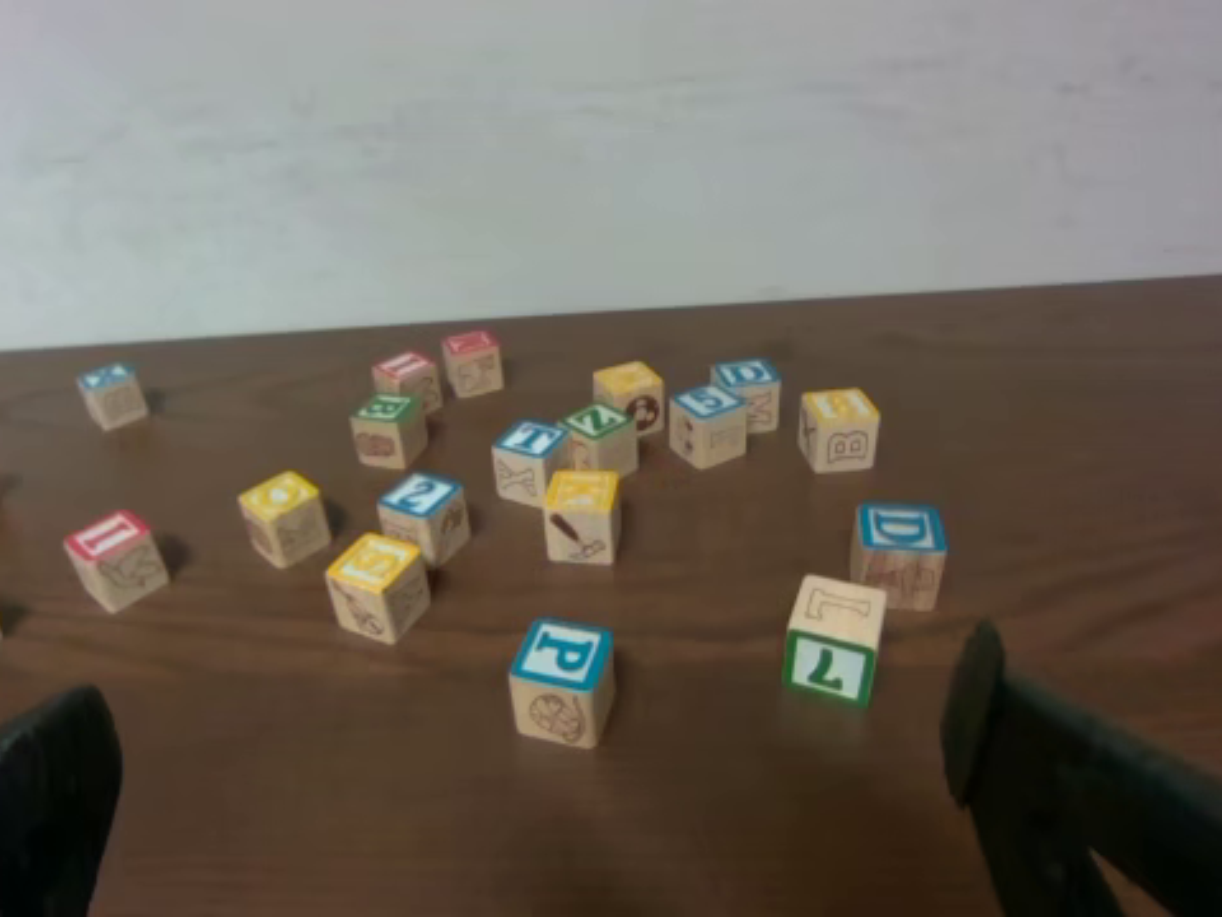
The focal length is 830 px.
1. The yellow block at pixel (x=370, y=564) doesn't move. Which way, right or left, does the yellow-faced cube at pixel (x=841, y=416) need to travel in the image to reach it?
Left
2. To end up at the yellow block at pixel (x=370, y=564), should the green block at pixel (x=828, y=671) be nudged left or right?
Left
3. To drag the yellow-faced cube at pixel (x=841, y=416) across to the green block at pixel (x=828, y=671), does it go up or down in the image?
Down
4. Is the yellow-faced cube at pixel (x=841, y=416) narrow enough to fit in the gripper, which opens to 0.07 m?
Yes
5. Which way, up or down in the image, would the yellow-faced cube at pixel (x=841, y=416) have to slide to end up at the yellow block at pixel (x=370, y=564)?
Down
